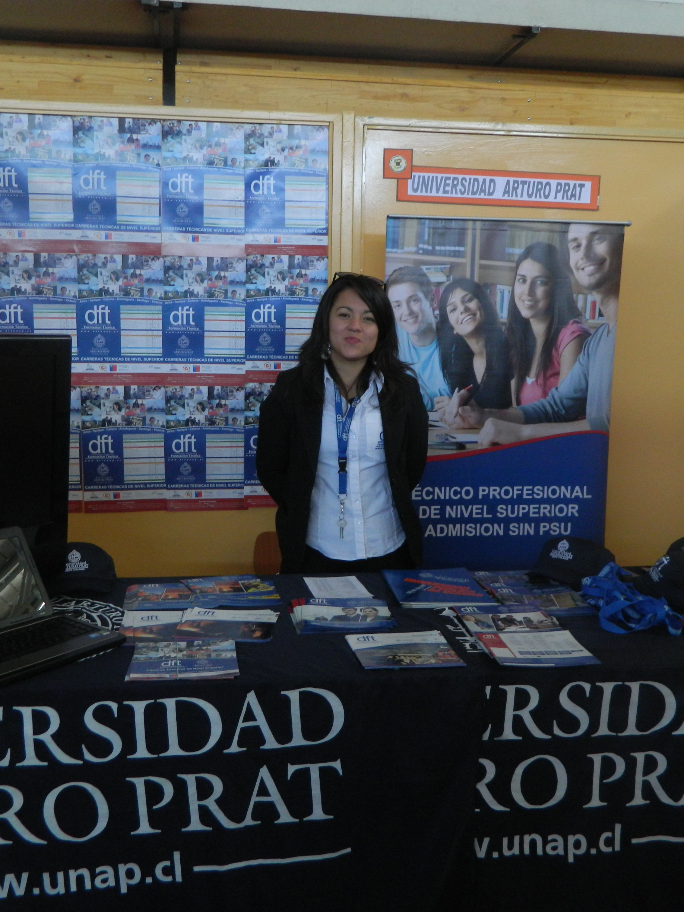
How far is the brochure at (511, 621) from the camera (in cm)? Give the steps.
Edge pixels: (463, 622), (554, 617)
Physical span: about 21.1 cm
Span in pixels = sqrt((554 - 463)^2 + (622 - 617)^2) = 91 px
Focal length: about 880 px
Depth = focal length * physical span / span in pixels = 880 * 21.1 / 91 = 204.0 cm
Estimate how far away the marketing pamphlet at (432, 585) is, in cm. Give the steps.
Edge pixels: (383, 571), (496, 603)
Physical span: about 29.2 cm
Span in pixels = sqrt((496 - 383)^2 + (603 - 571)^2) = 117 px
Depth = focal length * physical span / span in pixels = 880 * 29.2 / 117 = 219.6 cm
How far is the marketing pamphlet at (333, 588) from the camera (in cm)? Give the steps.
Edge pixels: (303, 578), (372, 596)
Physical span: about 18.9 cm
Span in pixels = sqrt((372 - 303)^2 + (596 - 578)^2) = 71 px
Depth = focal length * physical span / span in pixels = 880 * 18.9 / 71 = 234.3 cm
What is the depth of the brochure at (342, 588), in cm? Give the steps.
Edge pixels: (303, 578), (372, 596)
Physical span: about 18.9 cm
Span in pixels = sqrt((372 - 303)^2 + (596 - 578)^2) = 71 px
Depth = focal length * physical span / span in pixels = 880 * 18.9 / 71 = 234.3 cm
